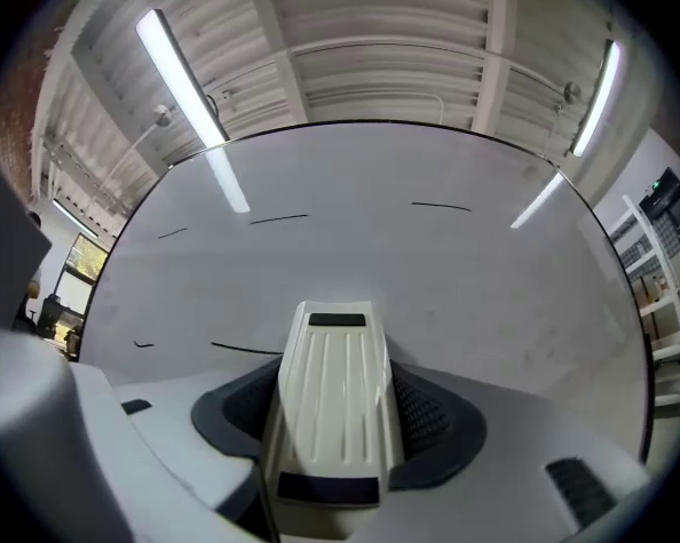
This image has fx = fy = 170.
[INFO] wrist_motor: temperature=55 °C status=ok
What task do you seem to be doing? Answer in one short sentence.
I seem to be wiping marker lines off a whiteboard with an eraser.
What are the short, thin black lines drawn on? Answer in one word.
Whiteboard
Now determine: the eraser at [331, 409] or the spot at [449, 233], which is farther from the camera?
I think the spot at [449, 233].
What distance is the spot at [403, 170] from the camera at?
21.2 centimeters.
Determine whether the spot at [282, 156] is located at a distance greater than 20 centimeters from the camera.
yes
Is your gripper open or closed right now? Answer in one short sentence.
It is closed around a cream-coloured ridged object.
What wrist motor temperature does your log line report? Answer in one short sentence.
The log reports a wrist motor temperature of 55 °C.
